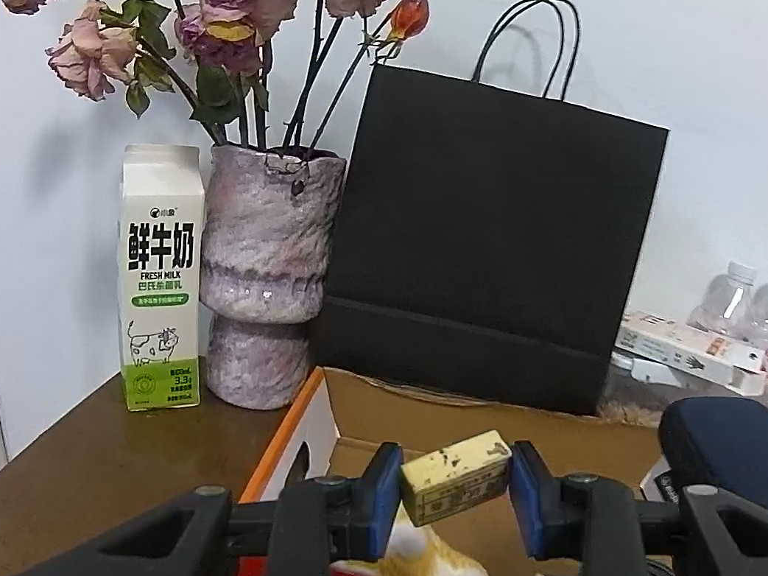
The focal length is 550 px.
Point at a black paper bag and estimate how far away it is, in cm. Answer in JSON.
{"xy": [490, 264], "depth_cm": 45.3}
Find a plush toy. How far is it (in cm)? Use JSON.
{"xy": [435, 559], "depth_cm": 27.6}
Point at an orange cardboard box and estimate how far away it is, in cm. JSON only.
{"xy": [284, 456], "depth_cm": 34.0}
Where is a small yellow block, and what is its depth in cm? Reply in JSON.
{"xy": [457, 478], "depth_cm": 13.8}
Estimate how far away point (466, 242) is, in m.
0.450
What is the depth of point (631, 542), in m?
0.079
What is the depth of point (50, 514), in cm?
28.9
